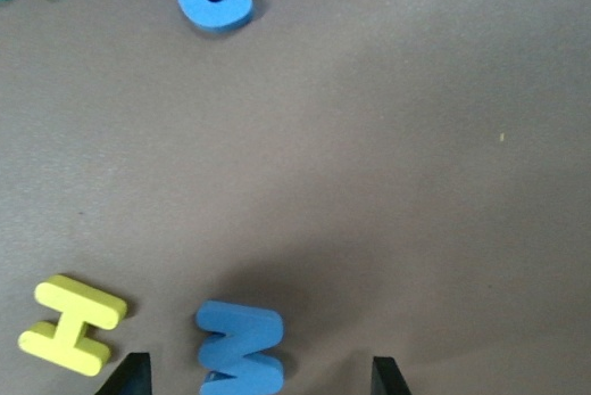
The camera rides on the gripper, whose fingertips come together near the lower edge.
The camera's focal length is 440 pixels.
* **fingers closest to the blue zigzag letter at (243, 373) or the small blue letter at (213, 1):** The blue zigzag letter
